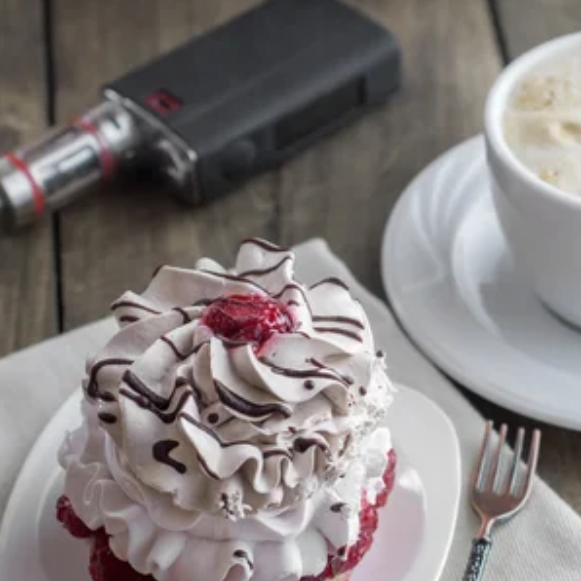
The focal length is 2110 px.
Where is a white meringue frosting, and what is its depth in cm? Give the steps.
Position in the image: (231, 427)
Endpoints: (141, 572), (328, 279)
Size in pixels = sqrt((328 - 141)**2 + (572 - 279)**2) = 348 px
Actual size ~ 9.3 cm
Distance from the camera = focal length * actual size / size in pixels = 2110 * 9.3 / 348 = 56.4 cm
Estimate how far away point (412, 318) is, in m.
0.695
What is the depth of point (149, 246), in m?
0.743
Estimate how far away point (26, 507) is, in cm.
62.2
